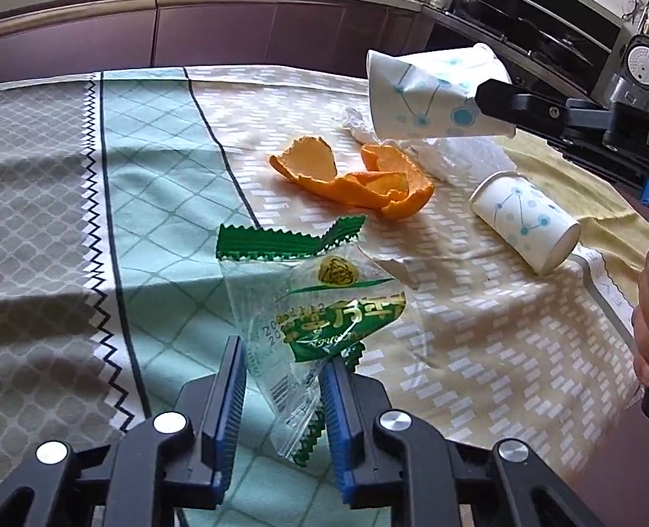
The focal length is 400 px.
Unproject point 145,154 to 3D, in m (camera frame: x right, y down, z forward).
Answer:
(-0.116, -0.072, 0.232)

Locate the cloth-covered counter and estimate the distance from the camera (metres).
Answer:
(19, 244), 0.156 metres

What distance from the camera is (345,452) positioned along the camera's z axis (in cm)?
7.7

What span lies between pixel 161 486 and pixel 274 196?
207 mm

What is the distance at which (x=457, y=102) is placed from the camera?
0.199 meters

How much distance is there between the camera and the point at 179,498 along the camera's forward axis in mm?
64

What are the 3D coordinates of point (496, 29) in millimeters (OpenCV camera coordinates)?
(821, -1043, 1450)

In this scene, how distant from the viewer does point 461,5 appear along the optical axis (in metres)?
1.520

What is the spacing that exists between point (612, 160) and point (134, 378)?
26.6 cm

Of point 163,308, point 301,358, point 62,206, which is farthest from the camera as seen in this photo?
point 62,206

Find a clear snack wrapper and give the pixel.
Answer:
(314, 321)

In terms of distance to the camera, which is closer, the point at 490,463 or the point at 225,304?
the point at 490,463

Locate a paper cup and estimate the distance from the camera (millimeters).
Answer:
(526, 230), 270 millimeters

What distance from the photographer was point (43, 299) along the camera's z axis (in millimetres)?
135

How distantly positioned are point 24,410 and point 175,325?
0.249ft

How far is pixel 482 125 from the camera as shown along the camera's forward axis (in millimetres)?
197

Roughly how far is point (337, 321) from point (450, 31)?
178.9 cm

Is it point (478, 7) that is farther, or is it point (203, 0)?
point (478, 7)

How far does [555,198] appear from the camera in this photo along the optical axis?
42.8 centimetres

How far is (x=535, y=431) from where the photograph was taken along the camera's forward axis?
0.180 meters
